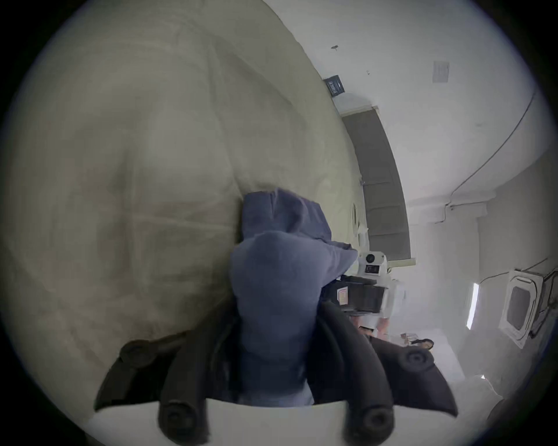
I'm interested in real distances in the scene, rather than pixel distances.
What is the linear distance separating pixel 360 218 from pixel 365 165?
401mm

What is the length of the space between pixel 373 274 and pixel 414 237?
4948 mm

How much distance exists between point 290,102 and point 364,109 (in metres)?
1.28

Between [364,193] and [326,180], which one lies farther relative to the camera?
[364,193]

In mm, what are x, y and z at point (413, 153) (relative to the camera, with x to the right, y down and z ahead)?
(1766, -926, 1567)

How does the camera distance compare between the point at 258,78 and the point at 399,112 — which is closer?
the point at 258,78

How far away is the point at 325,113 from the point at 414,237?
4843 millimetres

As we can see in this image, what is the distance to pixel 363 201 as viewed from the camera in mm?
925

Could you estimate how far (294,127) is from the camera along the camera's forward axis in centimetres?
18.8

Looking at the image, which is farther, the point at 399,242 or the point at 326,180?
the point at 399,242

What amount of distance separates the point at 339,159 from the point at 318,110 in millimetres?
178

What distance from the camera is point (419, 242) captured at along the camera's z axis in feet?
11.11

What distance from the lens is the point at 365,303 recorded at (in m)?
0.16

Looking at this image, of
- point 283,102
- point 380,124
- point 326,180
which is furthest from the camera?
point 380,124

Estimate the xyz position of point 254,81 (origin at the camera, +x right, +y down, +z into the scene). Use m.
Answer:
(-0.024, -0.134, 0.117)

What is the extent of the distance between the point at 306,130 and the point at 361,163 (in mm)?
929

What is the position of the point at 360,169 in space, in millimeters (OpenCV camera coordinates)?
(533, -357, 971)

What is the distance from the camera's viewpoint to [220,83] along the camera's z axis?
8.2cm

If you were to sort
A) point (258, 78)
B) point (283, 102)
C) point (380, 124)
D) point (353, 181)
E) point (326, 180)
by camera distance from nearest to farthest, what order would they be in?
point (258, 78) → point (283, 102) → point (326, 180) → point (353, 181) → point (380, 124)

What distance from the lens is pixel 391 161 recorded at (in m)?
0.88

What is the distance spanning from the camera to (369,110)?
971mm

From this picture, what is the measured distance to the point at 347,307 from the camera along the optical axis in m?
0.16

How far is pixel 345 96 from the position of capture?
948 millimetres
